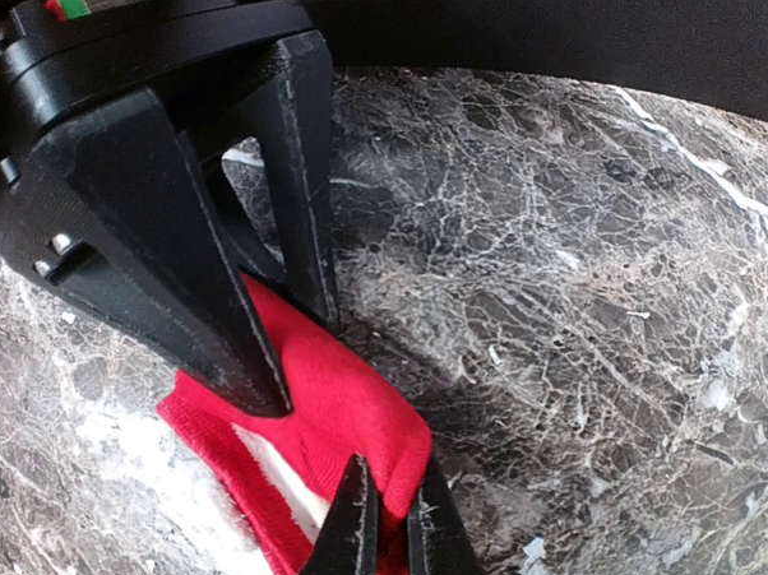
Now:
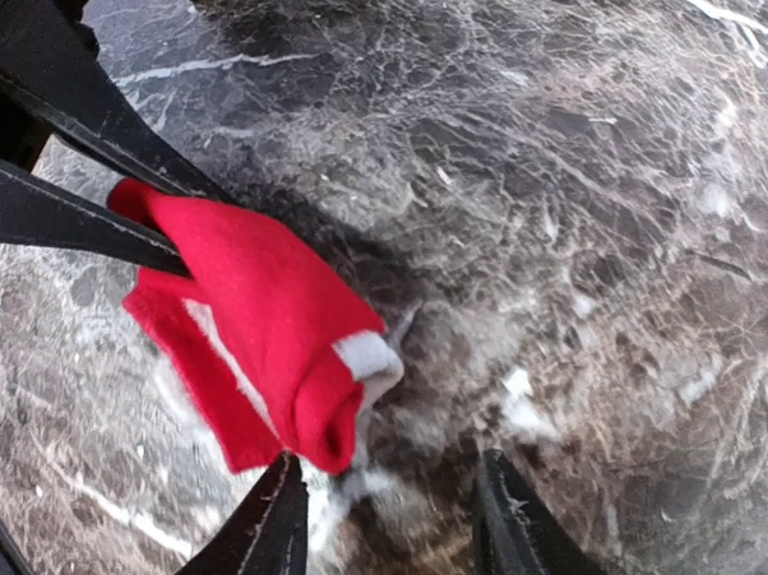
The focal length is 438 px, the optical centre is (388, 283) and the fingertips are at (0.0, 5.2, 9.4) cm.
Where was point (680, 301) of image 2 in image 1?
[675, 484]
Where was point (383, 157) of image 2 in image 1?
[437, 324]
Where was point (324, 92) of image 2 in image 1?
[381, 235]
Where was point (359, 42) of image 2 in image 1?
[420, 184]
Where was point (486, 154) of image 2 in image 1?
[534, 338]
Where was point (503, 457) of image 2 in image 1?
out of view
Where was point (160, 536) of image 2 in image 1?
out of view
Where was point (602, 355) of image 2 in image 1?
[607, 527]
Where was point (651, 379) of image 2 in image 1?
[642, 547]
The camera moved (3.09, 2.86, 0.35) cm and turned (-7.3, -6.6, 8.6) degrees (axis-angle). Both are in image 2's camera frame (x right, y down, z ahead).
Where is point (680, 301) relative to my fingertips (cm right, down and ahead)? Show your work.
Match in image 1: (675, 484)
Lens distortion: too large to triangulate
Depth ~ 9.4 cm
Right of the camera ~ 7.4 cm
Down from the camera ~ 0.5 cm
From the fingertips = (right, down, depth) - fingertips = (7.4, 0.5, 9.4) - (0.0, 5.2, 9.4) = (7.4, -4.7, 0.0) cm
Between the fingers? no
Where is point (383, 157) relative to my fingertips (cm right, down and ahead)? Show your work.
Match in image 1: (437, 324)
Lens distortion: small
Without the rotation = (437, 324) rotated by (7.3, 6.6, -8.6) degrees = (490, 257)
Shift in x = 490 - 383 = 107 px
Pixels from centre = 490 - 388 = 102 px
Depth = (focal length * move right - pixels from centre * move ahead) / shift = (438 * 3.09 - 102 * 0.35) / 107 = (1353.42 - 35.7) / 107 = 1317.72 / 107 = 12.3 cm
Right of the camera = (x - centre x) * depth / focal length = (383 - 388) * 12.3 / 438 = -0.1 cm
Down from the camera = (y - centre y) * depth / focal length = (157 - 283) * 12.3 / 438 = -3.5 cm
From the fingertips = (right, down, depth) - fingertips = (-0.1, -3.5, 12.3) - (0.0, 5.2, 9.4) = (-0.1, -8.7, 2.9) cm
Between the fingers? no
